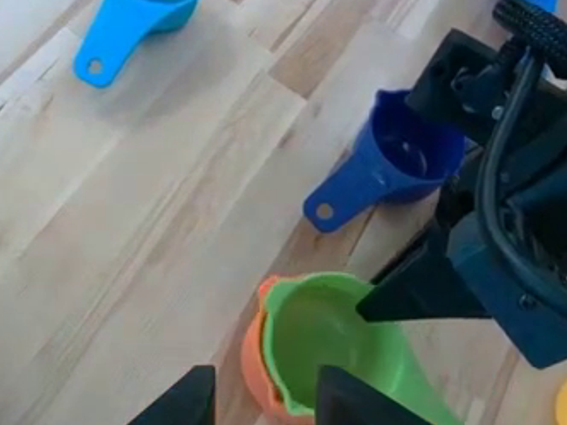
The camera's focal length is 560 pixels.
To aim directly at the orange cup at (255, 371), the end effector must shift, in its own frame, down.
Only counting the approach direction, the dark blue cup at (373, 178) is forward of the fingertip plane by 0.274 meters.
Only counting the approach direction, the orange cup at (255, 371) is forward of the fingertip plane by 0.187 meters.
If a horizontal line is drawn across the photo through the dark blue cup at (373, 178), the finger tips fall below it.
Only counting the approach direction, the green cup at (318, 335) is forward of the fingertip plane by 0.204 meters.
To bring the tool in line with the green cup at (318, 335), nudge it right.
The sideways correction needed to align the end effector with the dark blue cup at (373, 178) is 0.089 meters right.
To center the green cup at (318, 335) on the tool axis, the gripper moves 0.046 meters right and 0.078 meters down.
